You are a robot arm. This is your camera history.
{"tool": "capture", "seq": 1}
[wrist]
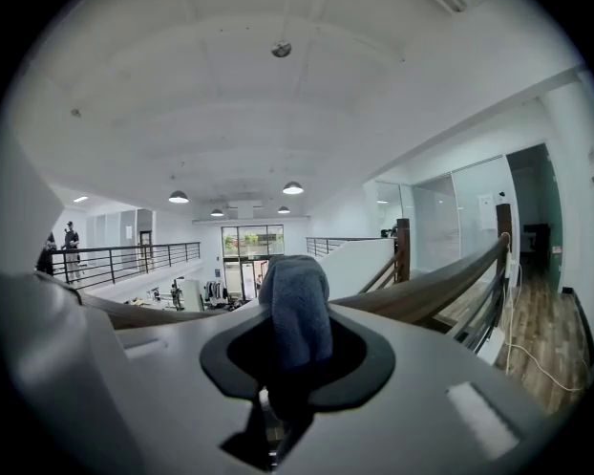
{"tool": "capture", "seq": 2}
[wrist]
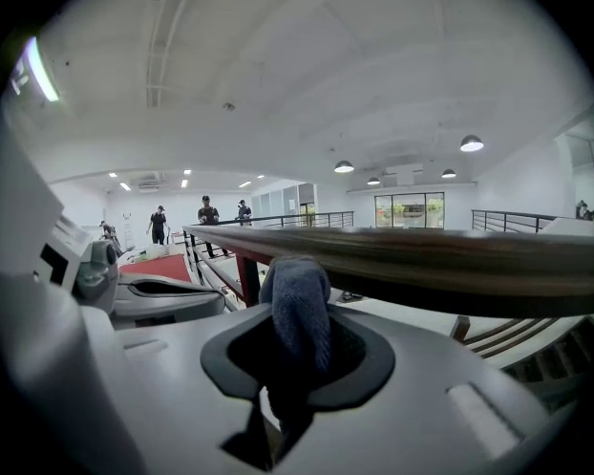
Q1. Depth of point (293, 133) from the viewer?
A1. It's 3.48 m away.

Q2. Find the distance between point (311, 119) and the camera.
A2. Its depth is about 2.95 m.

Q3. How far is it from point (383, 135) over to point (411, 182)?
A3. I get 2.08 m.

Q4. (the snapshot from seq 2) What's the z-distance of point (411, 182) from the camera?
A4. Point (411, 182) sits about 4.15 m away.

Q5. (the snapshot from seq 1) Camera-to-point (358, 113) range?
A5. 2.12 m, roughly.

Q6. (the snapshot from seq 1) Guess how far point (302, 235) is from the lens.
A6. The depth is 7.98 m.

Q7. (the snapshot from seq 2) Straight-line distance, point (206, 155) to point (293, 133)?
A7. roughly 2.36 m

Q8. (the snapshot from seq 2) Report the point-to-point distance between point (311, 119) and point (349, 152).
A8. Looks like 2.10 m.

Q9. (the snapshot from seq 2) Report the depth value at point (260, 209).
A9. Depth: 7.89 m.

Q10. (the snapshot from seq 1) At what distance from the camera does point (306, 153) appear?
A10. It's roughly 3.65 m from the lens.

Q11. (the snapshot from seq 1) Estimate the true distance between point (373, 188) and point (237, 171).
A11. Roughly 4.07 m in a straight line.

